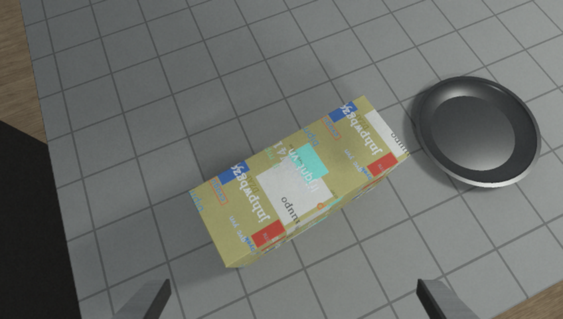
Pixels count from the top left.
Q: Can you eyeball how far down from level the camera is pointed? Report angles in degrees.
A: 70
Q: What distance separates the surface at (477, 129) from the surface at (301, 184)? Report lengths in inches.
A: 9.4
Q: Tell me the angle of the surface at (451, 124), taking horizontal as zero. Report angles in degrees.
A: 0
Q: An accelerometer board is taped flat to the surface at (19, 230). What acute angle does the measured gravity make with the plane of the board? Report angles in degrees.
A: 0
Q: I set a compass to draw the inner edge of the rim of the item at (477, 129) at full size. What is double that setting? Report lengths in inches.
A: 4.8
